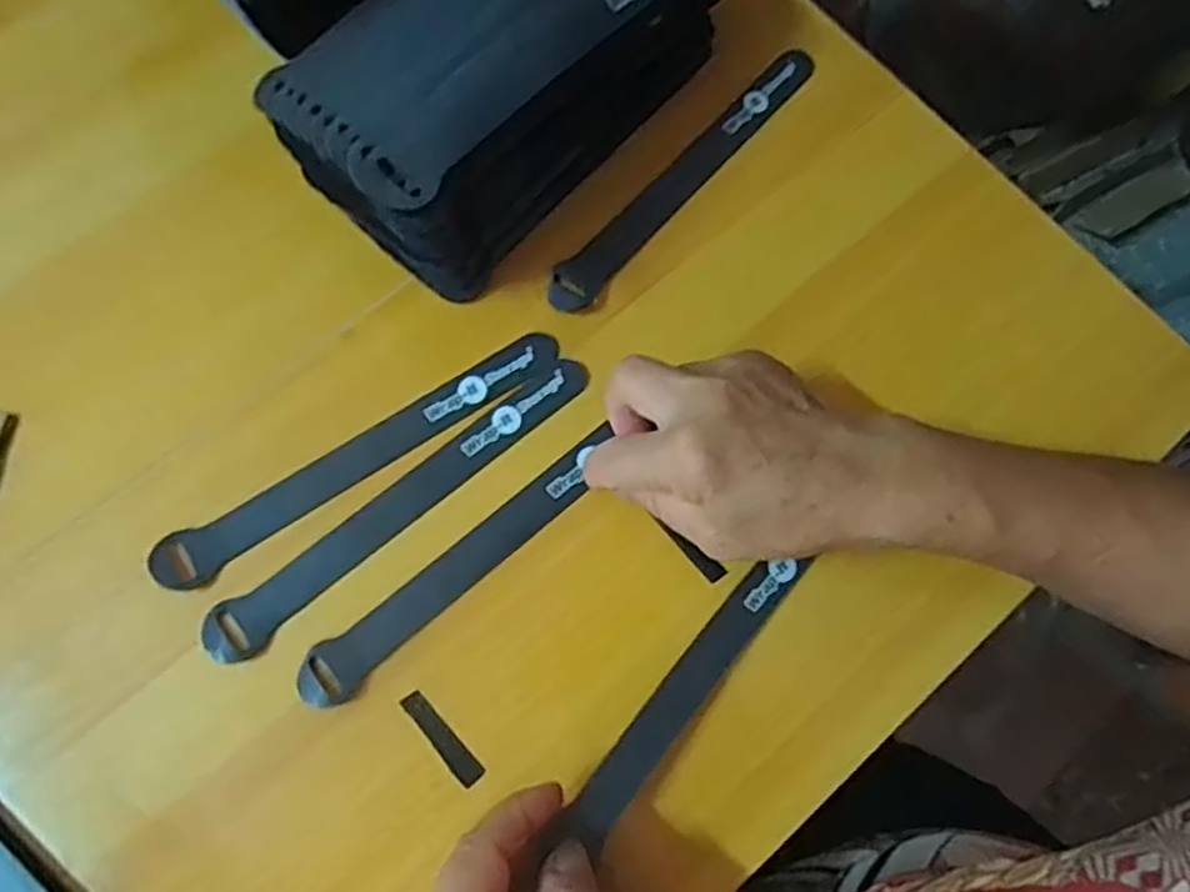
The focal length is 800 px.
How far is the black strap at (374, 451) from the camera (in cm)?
36.1
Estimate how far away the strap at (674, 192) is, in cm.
40.4
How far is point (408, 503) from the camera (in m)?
0.353
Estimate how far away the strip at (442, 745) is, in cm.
33.0
